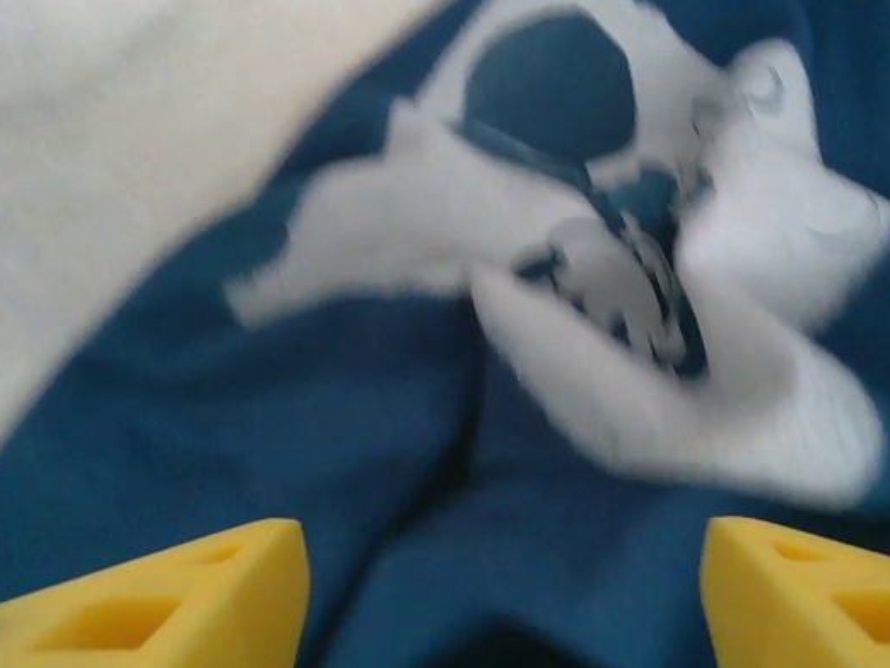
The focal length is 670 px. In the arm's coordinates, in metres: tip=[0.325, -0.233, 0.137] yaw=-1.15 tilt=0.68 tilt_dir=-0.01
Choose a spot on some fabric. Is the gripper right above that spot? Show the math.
Fabric: at (462, 357)
Spot straight below the gripper: (399, 487)
Gap right in the image ≈ 0.017 m
Gap up in the image ≈ 0.034 m
Image right, in the arm's axes = (cos(yaw), sin(yaw)) = (cos(-1.15), sin(-1.15)) = (0.408, -0.913)
Image up, in the arm's axes = (-sin(yaw), cos(yaw)) = (0.913, 0.408)
Move = gap right × image right + gap up × image up = 0.017 × (0.408, -0.913) + 0.034 × (0.913, 0.408) = (0.038, -0.002) m
Target = tip + move = (0.325, -0.233) + (0.038, -0.002) = (0.363, -0.235) m
Distance to move = √(0.038² + (-0.002)²) = 0.038 m
Lined up (within 0.02 m)? 0.038 ≥ 0.02, so no
